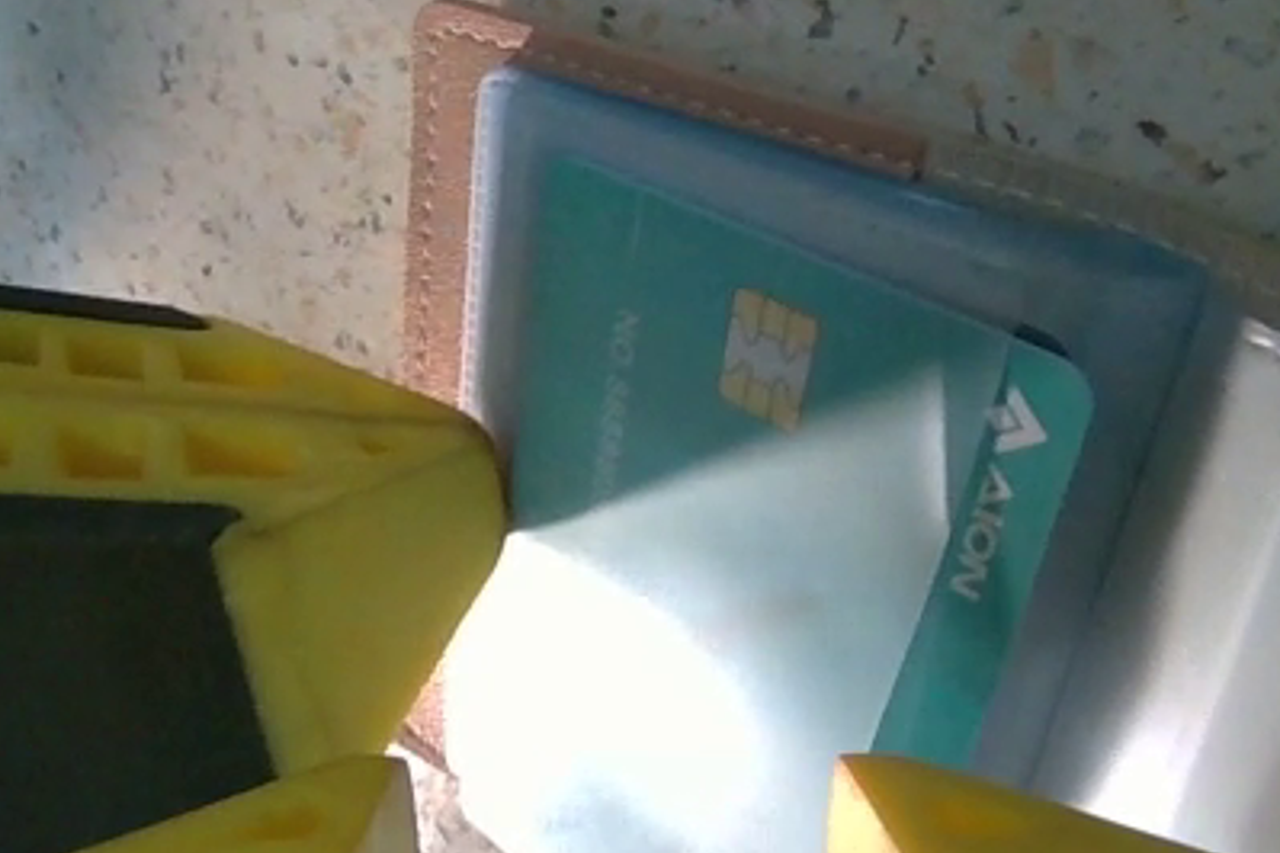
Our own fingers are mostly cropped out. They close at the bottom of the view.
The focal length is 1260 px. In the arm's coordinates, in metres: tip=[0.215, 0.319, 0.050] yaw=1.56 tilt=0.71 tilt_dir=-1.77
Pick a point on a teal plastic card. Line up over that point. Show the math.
Teal plastic card: at (678, 325)
Going straight down, the gripper lands at: (819, 655)
Offset right in the picture ≈ -0.017 m
Offset up in the picture ≈ 0.028 m
Picture right, in the arm's axes = (cos(yaw), sin(yaw)) = (cos(1.56), sin(1.56)) = (0.011, 1.000)
Picture up, in the arm's axes = (-sin(yaw), cos(yaw)) = (-1.000, 0.011)
Move = offset right * picture right + offset up * picture up = -0.017 * (0.011, 1.000) + 0.028 * (-1.000, 0.011) = (-0.028, -0.017) m
Target = tip + move = (0.215, 0.319) + (-0.028, -0.017) = (0.187, 0.302) m
Length of the move = sqrt((-0.028)^2 + (-0.017)^2) = 0.033 m
Already lined up (within 0.02 m)? 0.033 >= 0.02, so no
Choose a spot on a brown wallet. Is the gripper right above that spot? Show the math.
Brown wallet: at (444, 181)
Going straight down, the gripper lands at: (819, 655)
Offset right in the picture ≈ -0.059 m
Offset up in the picture ≈ 0.034 m
Picture right, in the arm's axes = (cos(yaw), sin(yaw)) = (cos(1.56), sin(1.56)) = (0.011, 1.000)
Picture up, in the arm's axes = (-sin(yaw), cos(yaw)) = (-1.000, 0.011)
Move = offset right * picture right + offset up * picture up = -0.059 * (0.011, 1.000) + 0.034 * (-1.000, 0.011) = (-0.035, -0.059) m
Target = tip + move = (0.215, 0.319) + (-0.035, -0.059) = (0.180, 0.260) m
Length of the move = sqrt((-0.035)^2 + (-0.059)^2) = 0.069 m
Lined up (within 0.02 m)? 0.069 >= 0.02, so no
